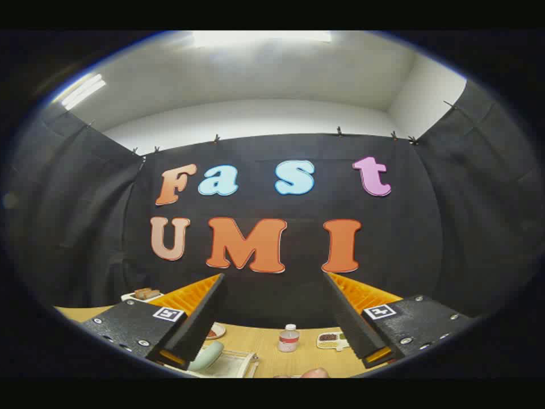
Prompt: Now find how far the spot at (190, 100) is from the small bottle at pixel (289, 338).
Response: 2.29 meters

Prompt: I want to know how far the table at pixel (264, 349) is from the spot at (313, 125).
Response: 1.79 meters

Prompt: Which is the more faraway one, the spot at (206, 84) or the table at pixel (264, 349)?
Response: the spot at (206, 84)

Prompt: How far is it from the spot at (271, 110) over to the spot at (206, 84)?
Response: 0.73 meters

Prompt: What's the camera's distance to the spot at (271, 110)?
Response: 1.57 meters

